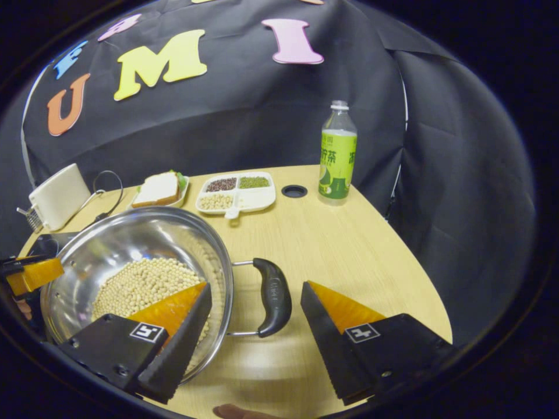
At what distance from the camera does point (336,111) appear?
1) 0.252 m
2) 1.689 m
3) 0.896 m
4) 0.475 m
1
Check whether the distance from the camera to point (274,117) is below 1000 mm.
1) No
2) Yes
2
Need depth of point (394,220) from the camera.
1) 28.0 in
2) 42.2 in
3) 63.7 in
1
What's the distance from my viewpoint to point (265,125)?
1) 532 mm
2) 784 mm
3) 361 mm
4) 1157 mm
1
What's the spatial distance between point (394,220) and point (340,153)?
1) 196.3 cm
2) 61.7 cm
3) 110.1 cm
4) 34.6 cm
2
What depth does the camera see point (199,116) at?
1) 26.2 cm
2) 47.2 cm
2
